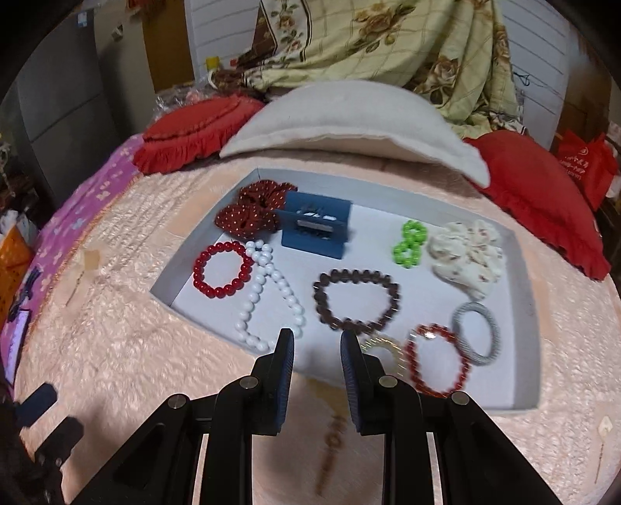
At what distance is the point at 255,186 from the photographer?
0.257m

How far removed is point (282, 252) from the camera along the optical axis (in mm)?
234

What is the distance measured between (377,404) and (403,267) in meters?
0.168

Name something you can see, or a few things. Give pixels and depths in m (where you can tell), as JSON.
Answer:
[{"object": "gold coil tie", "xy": [382, 349]}, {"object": "blue hair clip", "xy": [316, 229], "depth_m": 0.219}, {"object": "white tray", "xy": [528, 310]}, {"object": "cream scrunchie", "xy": [467, 258], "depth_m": 0.190}, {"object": "red bead bracelet", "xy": [223, 268]}, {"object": "white pearl string", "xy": [267, 295]}]

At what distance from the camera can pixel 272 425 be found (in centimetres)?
6.4

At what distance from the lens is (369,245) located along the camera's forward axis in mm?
236

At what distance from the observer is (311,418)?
14.5 centimetres

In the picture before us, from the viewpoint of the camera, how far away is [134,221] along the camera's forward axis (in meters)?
0.291

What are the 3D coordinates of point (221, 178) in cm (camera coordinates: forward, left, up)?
(32.9, 14.0, 15.0)

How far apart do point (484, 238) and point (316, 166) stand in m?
0.256

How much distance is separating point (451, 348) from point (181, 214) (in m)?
0.347

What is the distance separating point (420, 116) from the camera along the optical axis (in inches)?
10.38

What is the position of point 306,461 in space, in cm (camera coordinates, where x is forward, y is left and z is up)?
(12.6, 0.4, -12.5)

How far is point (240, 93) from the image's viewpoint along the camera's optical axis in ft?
2.014

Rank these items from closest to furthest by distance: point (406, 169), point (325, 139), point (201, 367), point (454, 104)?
point (201, 367) < point (325, 139) < point (406, 169) < point (454, 104)

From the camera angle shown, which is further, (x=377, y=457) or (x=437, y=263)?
(x=437, y=263)

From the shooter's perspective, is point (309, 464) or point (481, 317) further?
point (481, 317)

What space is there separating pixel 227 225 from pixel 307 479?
23.3cm
